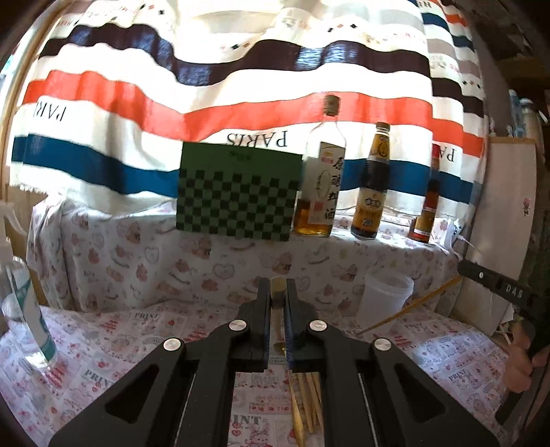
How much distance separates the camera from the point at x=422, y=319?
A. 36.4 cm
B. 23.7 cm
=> A
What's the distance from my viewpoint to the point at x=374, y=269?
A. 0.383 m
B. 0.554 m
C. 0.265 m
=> A
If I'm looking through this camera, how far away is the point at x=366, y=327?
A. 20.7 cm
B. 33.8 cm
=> B
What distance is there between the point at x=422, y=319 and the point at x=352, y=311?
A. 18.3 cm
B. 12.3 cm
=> A
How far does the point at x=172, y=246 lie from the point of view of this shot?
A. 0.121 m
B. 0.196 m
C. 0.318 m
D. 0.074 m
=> C
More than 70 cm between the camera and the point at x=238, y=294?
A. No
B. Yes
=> A
